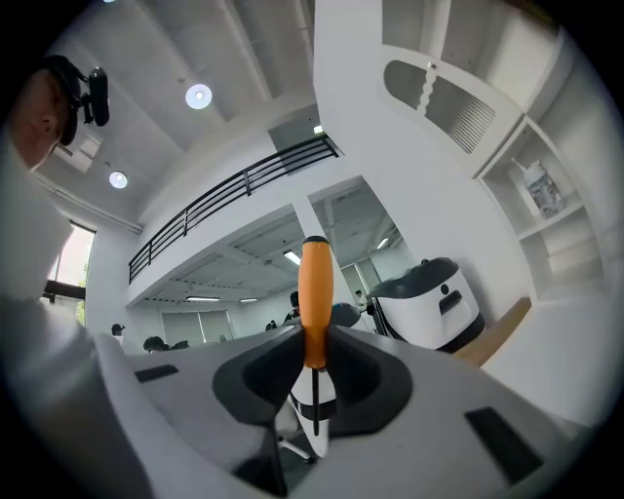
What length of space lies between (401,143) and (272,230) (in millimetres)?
2318

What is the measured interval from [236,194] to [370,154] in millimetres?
2224

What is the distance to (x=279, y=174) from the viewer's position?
2.249 meters

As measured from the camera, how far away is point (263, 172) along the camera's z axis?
2363mm

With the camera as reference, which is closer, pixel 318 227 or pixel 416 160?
pixel 416 160

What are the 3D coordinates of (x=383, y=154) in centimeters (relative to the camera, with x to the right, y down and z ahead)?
(61.3, -88.9, 112.3)

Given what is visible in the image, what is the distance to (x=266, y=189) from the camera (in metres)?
1.958

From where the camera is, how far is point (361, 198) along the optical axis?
274.4cm

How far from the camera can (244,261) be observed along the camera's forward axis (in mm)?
2901

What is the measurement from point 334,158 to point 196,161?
3518mm

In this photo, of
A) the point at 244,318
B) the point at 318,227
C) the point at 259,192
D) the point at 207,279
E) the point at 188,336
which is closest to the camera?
the point at 318,227

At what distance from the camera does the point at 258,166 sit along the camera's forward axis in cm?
242.8

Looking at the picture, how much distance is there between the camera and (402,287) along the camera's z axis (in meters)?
0.715

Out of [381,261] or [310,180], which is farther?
[381,261]

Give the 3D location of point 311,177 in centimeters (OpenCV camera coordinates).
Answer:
(-6.0, -102.3, 189.1)

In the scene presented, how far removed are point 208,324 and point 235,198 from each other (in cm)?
566.0

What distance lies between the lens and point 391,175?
119.0 cm
